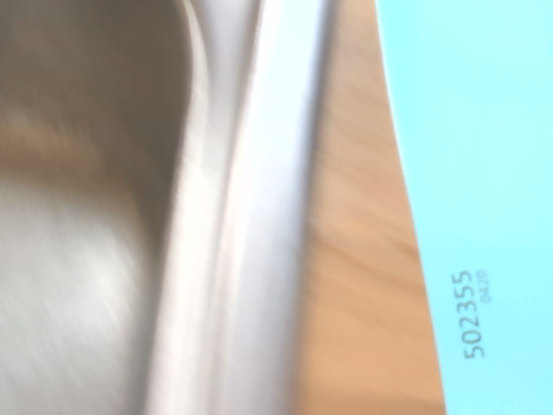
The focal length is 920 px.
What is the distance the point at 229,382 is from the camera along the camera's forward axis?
0.289 m

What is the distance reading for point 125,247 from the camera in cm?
30.0

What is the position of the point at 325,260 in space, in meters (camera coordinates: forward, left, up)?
(0.302, -0.016, -0.017)

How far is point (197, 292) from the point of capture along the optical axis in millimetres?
297

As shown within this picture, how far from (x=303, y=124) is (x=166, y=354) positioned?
0.292 feet

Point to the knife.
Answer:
[529, 221]

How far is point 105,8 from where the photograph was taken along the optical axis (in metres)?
0.321

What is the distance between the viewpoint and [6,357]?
0.290m

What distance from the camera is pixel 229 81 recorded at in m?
0.315

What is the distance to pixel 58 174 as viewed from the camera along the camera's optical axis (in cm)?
30.6

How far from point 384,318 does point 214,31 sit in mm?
113

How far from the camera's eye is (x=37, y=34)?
31.8cm

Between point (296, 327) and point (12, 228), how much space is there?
95 millimetres

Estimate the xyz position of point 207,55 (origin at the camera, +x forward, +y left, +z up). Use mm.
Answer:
(317, 23, 51)
